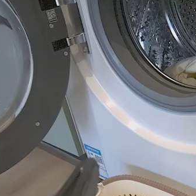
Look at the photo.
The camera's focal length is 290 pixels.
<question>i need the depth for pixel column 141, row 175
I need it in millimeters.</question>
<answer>657</answer>
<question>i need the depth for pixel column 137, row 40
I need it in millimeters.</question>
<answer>597</answer>
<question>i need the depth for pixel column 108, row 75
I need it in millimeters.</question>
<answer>591</answer>
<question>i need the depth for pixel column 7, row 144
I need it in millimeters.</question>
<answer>548</answer>
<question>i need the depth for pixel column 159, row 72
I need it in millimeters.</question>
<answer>581</answer>
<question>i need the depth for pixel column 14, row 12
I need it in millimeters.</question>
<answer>485</answer>
